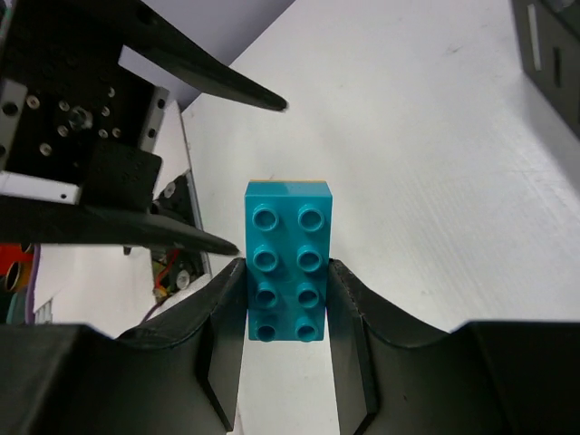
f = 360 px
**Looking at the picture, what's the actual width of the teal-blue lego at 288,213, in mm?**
31 millimeters

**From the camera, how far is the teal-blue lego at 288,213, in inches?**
5.1 inches

